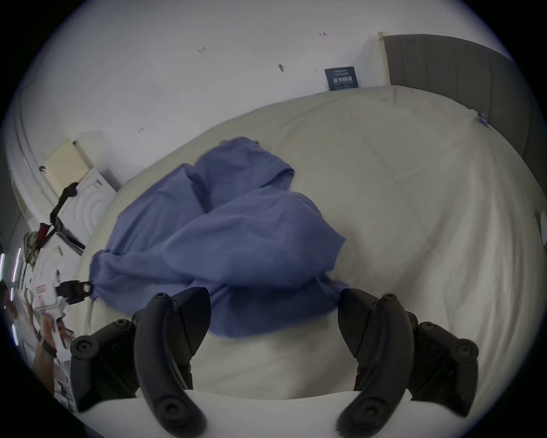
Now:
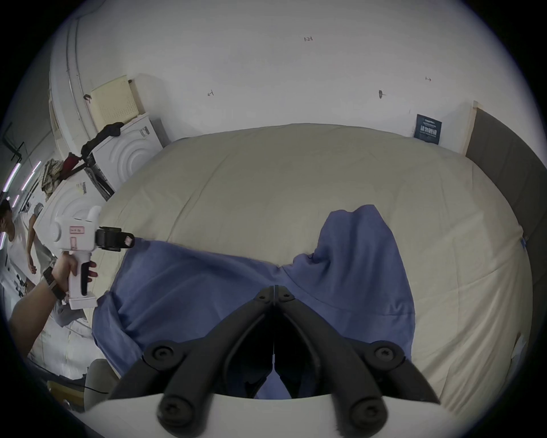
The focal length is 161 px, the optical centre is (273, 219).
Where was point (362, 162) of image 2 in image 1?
[258, 127]
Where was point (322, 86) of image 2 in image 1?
[226, 84]
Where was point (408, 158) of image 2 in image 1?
[312, 105]
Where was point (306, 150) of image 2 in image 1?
[213, 141]
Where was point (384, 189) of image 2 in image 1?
[273, 135]
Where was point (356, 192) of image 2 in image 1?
hidden
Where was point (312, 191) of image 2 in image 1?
hidden
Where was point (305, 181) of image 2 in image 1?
hidden
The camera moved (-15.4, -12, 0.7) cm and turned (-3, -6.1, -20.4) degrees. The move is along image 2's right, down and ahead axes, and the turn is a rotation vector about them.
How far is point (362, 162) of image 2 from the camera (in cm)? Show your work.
Same point in image 1: (258, 127)
Lens distortion: too large to triangulate
Depth ≈ 40.2 cm
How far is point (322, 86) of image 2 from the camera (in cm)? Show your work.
Same point in image 1: (226, 84)
Lens distortion: too large to triangulate
Depth ≈ 60.5 cm
